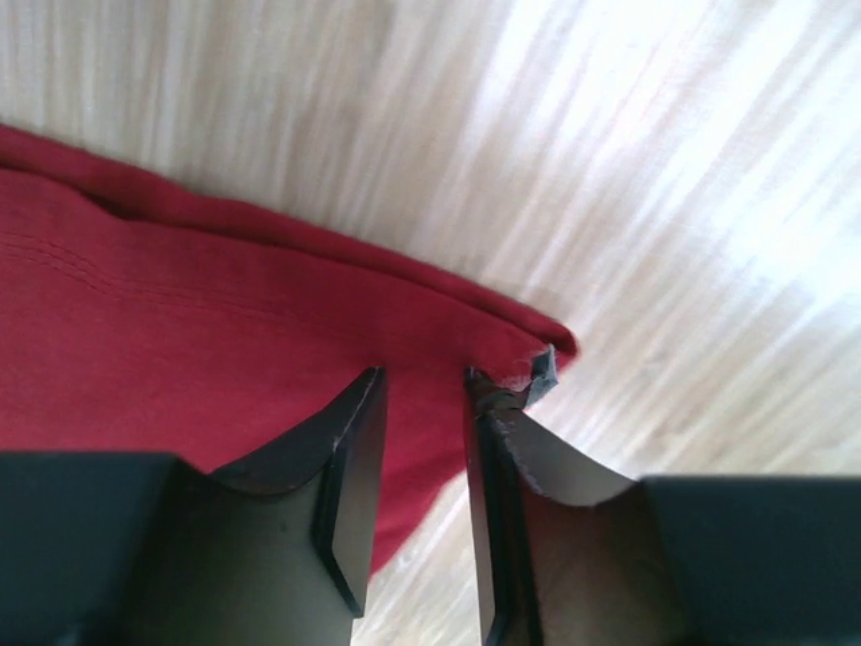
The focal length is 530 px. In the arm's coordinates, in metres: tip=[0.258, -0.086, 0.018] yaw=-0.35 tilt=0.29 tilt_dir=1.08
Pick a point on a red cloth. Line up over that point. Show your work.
Red cloth: at (180, 322)
Where the gripper would land: (422, 368)
Error right in the image ≈ -0.064 m
Error up in the image ≈ 0.019 m
Image right, in the arm's axes = (cos(yaw), sin(yaw)) = (cos(-0.35), sin(-0.35)) = (0.939, -0.343)
Image up, in the arm's axes = (-sin(yaw), cos(yaw)) = (0.343, 0.939)
Move = error right × image right + error up × image up = -0.064 × (0.939, -0.343) + 0.019 × (0.343, 0.939) = (-0.054, 0.040) m
New position = tip + move = (0.258, -0.086) + (-0.054, 0.040) = (0.204, -0.046) m
Length of the move = √((-0.054)² + 0.040²) = 0.067 m
Lined up already (within 0.02 m)? 0.067 ≥ 0.02, so no
